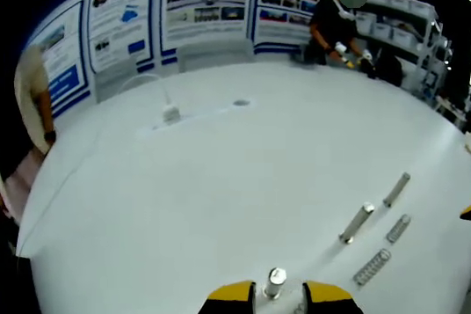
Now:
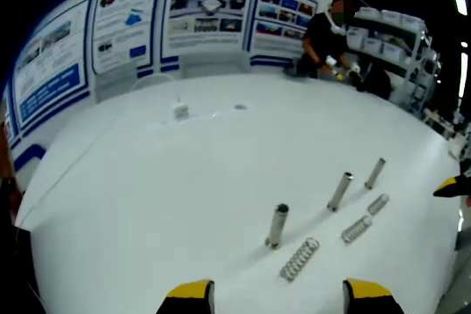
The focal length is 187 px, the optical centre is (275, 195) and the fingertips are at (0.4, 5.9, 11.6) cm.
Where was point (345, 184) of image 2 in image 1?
[364, 217]
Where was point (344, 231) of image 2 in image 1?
[358, 273]
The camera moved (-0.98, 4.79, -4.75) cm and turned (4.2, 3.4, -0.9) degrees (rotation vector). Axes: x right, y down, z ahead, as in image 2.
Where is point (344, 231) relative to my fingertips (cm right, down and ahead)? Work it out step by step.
Match in image 1: (358, 273)
Lens distortion: too large to triangulate
Depth by eye ≈ 21.1 cm
Right of the camera ≈ 8.4 cm
Down from the camera ≈ 4.4 cm
Offset = (right, down, depth) - fingertips = (8.4, 4.4, 21.1) - (0.4, 5.9, 11.6) = (8.0, -1.5, 9.5) cm
Between the fingers? no
